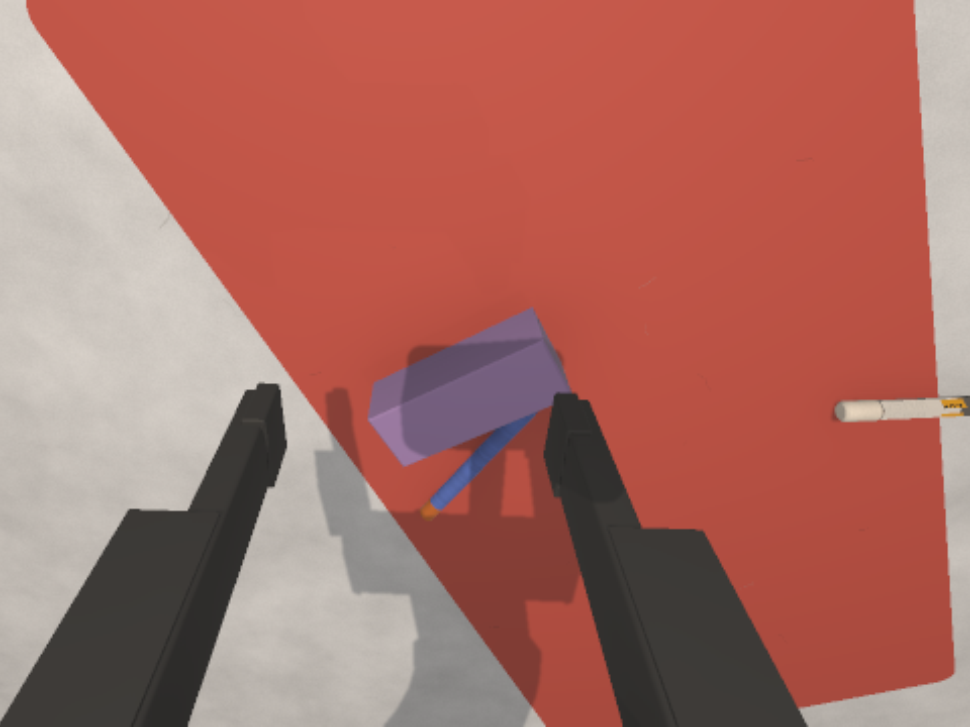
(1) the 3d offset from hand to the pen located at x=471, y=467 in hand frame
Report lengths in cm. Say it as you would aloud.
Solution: Right two centimetres; down eight centimetres; forward seven centimetres
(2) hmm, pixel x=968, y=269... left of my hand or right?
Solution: Right
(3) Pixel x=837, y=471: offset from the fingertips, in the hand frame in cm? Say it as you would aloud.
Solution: Right nineteen centimetres; down eight centimetres; forward seven centimetres
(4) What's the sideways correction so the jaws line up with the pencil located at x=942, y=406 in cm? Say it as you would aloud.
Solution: Right twenty-one centimetres
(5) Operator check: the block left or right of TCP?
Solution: Right
